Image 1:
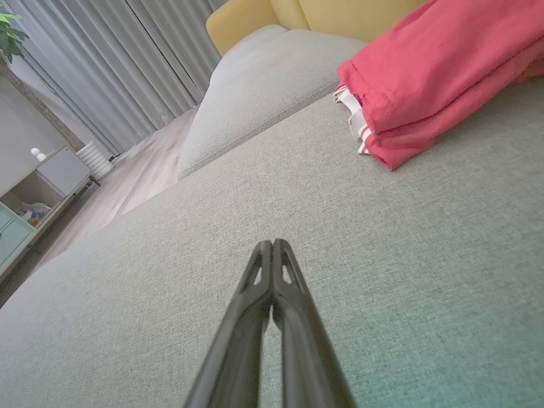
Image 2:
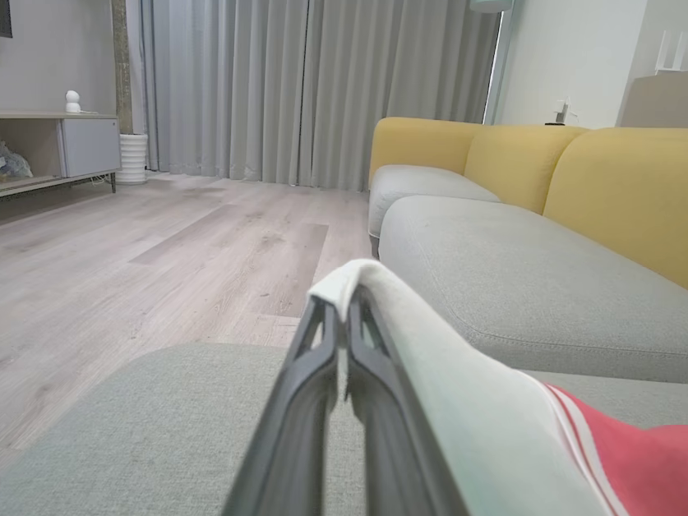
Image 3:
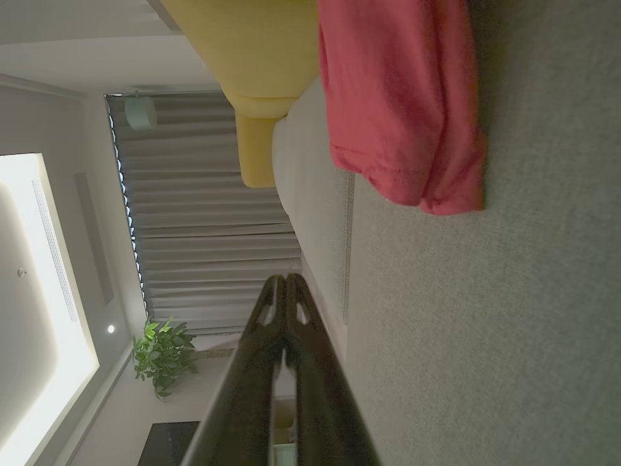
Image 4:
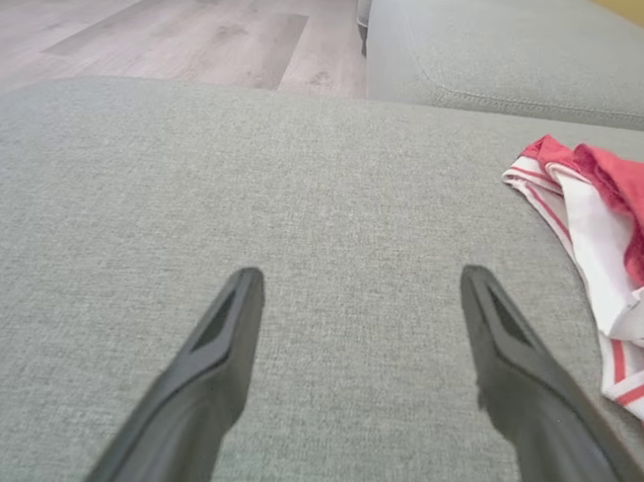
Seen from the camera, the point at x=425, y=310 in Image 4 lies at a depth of 20 centimetres.
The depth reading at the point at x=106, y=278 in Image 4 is 21 centimetres.
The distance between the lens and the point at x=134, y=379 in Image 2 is 36 centimetres.
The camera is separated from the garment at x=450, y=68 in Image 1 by 19 centimetres.
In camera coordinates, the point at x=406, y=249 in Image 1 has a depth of 16 centimetres.
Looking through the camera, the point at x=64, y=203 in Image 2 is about 230 centimetres away.
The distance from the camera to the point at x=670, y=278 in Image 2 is 90 centimetres.
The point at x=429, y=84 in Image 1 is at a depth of 19 centimetres.
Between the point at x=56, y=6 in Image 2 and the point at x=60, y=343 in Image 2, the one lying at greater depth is the point at x=56, y=6 in Image 2.
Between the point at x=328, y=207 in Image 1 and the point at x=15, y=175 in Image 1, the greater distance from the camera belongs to the point at x=15, y=175 in Image 1.
